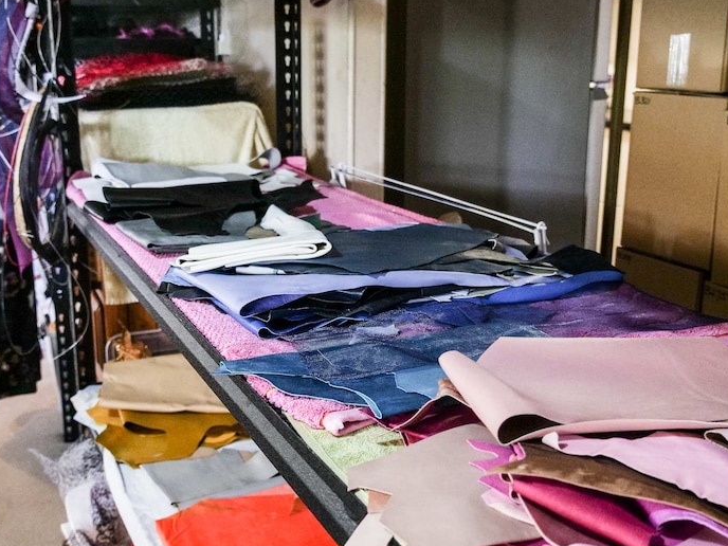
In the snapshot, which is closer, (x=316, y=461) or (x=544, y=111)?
(x=316, y=461)

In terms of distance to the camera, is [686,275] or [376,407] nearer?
[376,407]

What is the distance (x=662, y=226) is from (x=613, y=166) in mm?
364

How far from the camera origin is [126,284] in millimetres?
1361

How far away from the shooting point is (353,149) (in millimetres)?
2346

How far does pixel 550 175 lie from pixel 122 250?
150 cm

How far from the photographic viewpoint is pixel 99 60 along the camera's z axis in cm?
212

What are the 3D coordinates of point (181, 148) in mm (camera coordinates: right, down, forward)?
(-449, -306, 2137)

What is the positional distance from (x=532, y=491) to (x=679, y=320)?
57 centimetres

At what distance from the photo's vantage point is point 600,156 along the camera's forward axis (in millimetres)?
2430

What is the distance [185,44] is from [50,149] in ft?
1.50

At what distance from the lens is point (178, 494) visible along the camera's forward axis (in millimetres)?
1285

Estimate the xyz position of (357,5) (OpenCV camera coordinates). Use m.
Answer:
(-0.02, -0.68, 2.25)

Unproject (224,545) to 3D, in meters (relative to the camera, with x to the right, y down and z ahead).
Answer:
(-0.18, 0.35, 1.10)

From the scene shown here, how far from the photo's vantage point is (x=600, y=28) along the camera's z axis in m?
2.36

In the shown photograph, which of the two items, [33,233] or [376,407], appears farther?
[33,233]

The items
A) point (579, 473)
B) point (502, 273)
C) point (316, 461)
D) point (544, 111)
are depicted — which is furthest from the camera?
point (544, 111)

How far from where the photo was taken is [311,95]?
2342 millimetres

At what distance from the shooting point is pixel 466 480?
66 cm

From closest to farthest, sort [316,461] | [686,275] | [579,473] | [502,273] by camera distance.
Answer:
[579,473]
[316,461]
[502,273]
[686,275]

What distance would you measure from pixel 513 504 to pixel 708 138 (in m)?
1.47

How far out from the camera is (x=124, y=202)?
1566 millimetres

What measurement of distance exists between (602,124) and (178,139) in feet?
3.78
